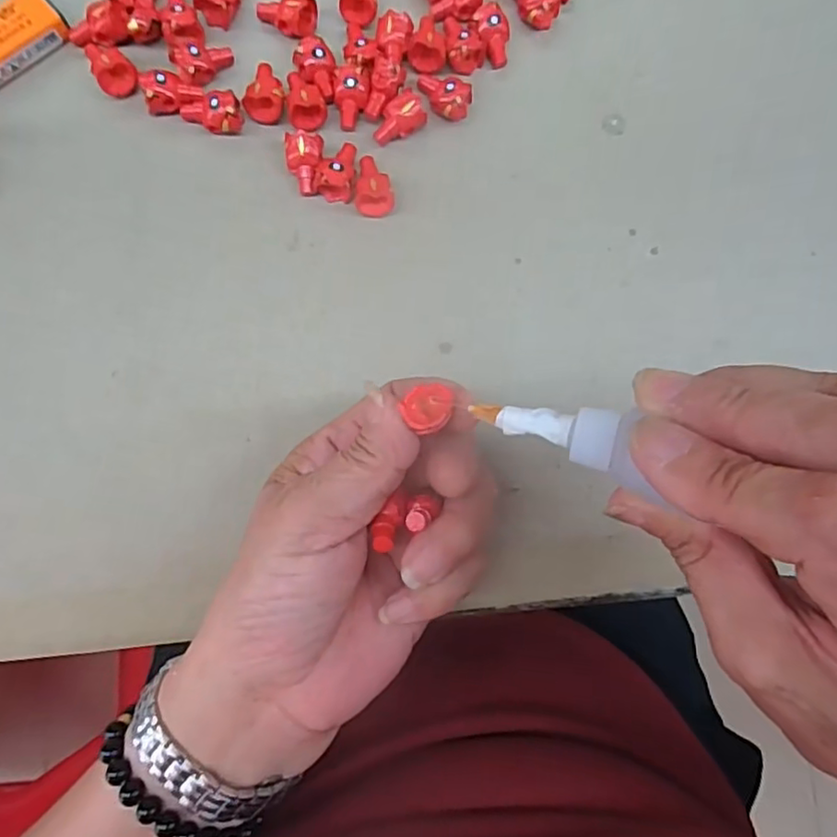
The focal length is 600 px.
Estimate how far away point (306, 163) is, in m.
0.257
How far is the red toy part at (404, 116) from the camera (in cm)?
26.9
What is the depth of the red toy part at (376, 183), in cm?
26.6
